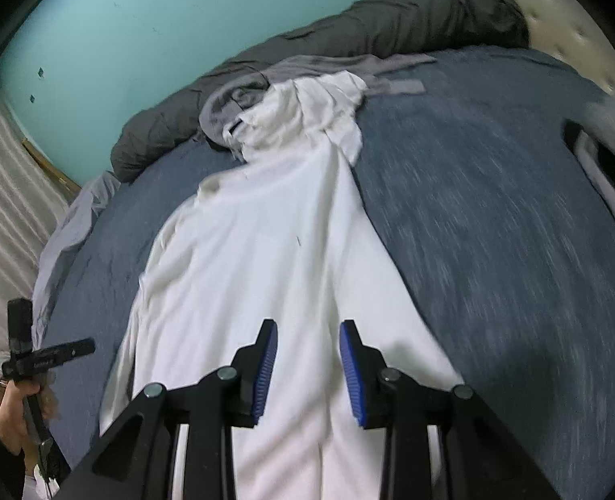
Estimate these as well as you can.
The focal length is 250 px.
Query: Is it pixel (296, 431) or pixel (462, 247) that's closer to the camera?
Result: Pixel (296, 431)
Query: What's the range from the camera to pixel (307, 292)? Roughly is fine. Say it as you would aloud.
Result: Twenty centimetres
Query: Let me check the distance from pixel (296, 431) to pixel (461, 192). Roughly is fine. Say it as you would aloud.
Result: Twenty-six centimetres
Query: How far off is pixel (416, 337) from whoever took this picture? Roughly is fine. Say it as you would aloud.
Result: Fifteen centimetres
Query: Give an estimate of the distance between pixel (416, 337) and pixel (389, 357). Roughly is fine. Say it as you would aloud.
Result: Two centimetres
